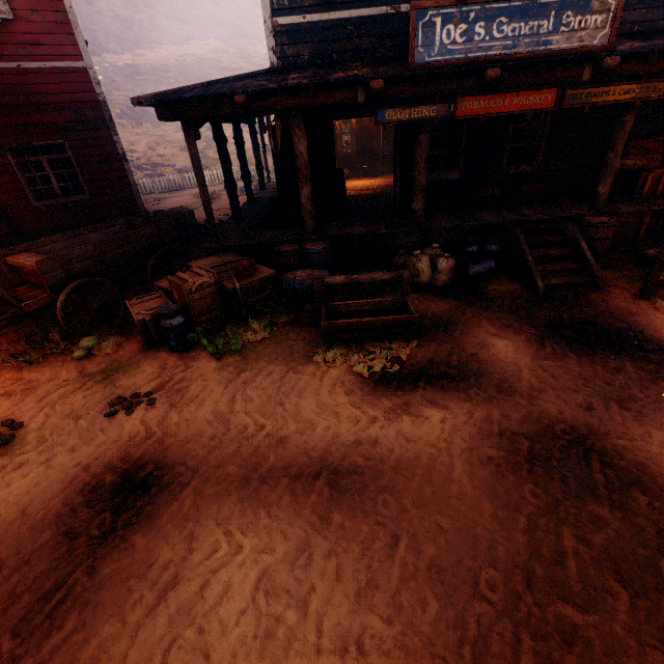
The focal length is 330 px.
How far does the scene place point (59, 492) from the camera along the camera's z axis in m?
3.60

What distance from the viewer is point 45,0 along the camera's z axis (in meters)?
8.11

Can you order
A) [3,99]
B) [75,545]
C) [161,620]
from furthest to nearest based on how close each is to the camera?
[3,99]
[75,545]
[161,620]

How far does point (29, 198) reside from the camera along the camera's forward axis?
30.9 ft

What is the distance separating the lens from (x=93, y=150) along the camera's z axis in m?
9.70

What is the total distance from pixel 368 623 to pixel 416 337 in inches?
154

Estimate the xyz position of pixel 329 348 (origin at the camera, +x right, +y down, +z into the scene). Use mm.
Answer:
(-43, 267, 5504)

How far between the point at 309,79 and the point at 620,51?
5.40 meters

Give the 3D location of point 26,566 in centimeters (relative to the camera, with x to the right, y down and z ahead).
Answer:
(-274, 211, 298)

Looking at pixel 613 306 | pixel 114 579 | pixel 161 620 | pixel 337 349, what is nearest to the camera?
pixel 161 620

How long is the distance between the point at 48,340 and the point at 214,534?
5.37 meters

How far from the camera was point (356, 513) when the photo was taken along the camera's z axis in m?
3.14

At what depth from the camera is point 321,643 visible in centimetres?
237

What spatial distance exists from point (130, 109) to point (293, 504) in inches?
1776

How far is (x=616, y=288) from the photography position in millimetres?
6410

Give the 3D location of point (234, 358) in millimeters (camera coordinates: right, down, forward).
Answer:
(-1600, 436, 5477)

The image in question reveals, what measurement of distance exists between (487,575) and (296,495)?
5.80ft

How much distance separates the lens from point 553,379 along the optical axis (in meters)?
4.46

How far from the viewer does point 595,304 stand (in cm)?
600

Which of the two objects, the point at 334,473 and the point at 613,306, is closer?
the point at 334,473

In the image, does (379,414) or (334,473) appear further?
(379,414)

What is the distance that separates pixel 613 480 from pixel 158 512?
4473 mm
